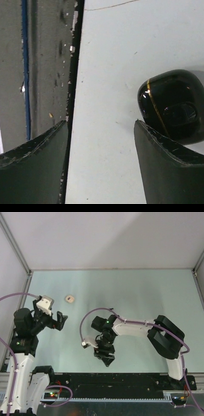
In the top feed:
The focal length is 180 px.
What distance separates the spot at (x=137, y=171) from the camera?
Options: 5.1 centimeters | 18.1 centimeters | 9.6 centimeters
18.1 centimeters

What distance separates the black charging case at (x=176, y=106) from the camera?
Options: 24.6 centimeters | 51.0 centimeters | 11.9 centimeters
11.9 centimeters

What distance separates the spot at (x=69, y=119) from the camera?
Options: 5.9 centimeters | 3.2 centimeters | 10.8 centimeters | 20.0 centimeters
20.0 centimeters

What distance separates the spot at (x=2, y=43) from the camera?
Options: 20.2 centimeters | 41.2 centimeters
20.2 centimeters

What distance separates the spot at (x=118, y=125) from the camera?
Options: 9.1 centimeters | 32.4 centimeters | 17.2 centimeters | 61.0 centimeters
17.2 centimeters

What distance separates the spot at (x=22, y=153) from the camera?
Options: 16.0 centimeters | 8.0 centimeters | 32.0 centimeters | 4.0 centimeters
8.0 centimeters

